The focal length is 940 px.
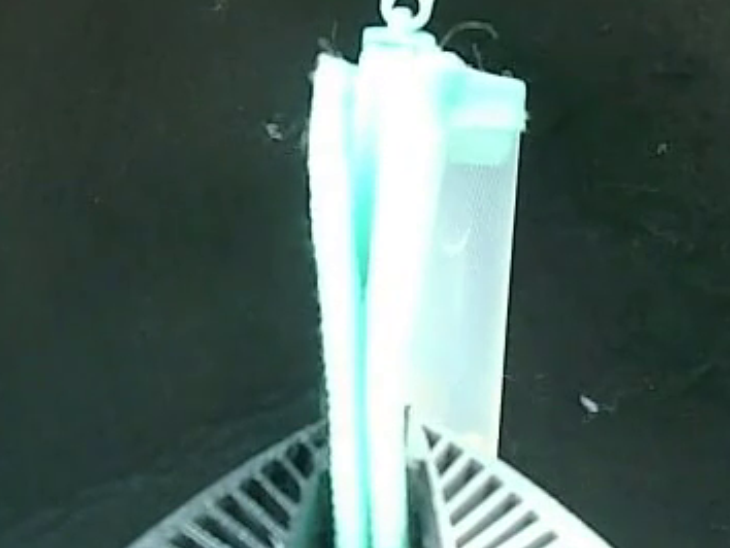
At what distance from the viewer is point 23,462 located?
1.016 feet

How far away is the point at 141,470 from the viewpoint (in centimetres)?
30.2

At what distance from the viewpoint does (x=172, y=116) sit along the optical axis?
318 millimetres

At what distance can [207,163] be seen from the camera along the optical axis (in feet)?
1.03

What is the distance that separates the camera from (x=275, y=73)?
312 millimetres

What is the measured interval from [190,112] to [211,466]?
11.6cm

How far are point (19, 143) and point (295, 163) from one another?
0.10m

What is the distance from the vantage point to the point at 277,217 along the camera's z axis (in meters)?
0.30

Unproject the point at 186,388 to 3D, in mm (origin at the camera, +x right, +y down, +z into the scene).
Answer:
(-57, 37, 304)

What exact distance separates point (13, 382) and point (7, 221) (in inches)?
2.11

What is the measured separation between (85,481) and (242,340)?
0.220ft

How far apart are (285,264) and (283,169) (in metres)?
0.03

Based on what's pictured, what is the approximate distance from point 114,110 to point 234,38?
47 mm

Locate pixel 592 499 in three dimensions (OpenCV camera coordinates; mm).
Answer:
(67, 67, 273)

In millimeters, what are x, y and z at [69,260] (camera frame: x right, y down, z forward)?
(-97, -4, 317)

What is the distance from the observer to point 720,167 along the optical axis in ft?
0.92

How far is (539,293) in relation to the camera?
0.28 metres

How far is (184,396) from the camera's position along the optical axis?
304mm
